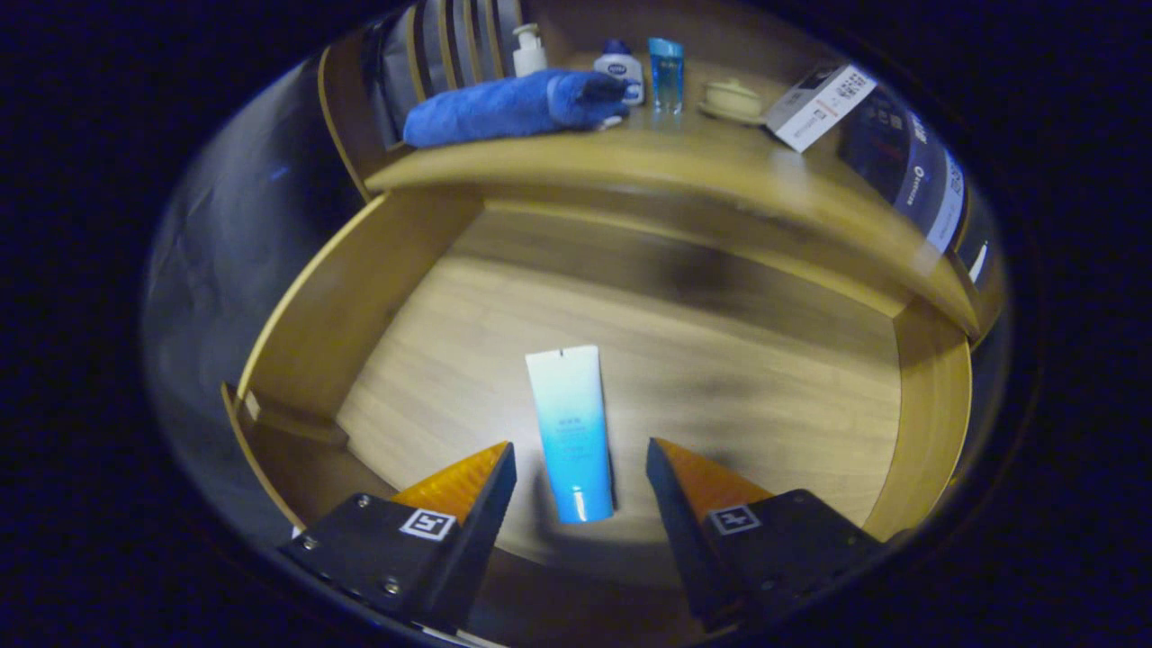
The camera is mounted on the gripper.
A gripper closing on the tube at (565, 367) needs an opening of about 0.04m.
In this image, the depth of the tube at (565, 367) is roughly 0.19m.
